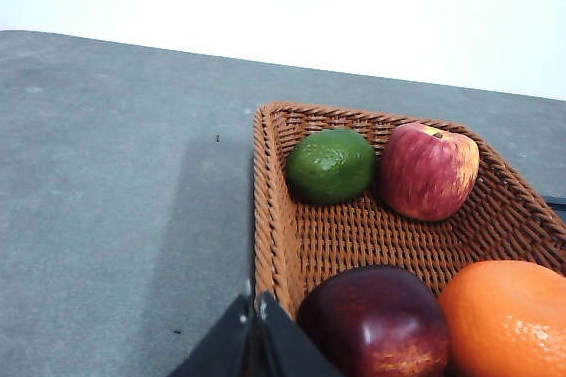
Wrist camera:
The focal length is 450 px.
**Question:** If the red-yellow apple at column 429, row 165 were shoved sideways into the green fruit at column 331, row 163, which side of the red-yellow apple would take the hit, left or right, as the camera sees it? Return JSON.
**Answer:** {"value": "left"}

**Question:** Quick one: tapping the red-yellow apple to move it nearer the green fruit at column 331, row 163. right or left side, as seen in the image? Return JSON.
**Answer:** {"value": "right"}

